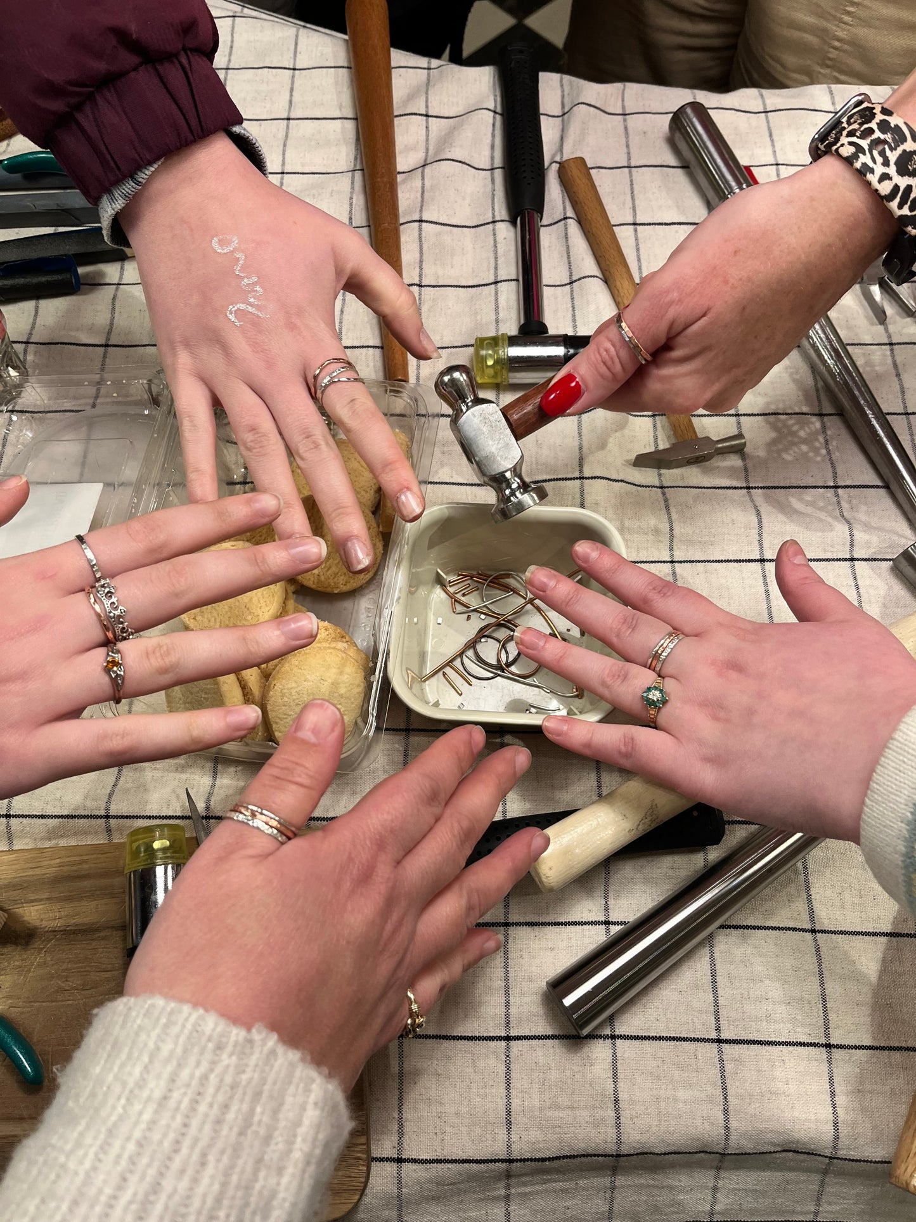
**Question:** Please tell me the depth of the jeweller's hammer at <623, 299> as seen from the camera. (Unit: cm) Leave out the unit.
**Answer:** 56.6

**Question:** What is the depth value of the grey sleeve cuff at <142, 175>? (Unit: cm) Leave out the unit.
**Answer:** 43.6

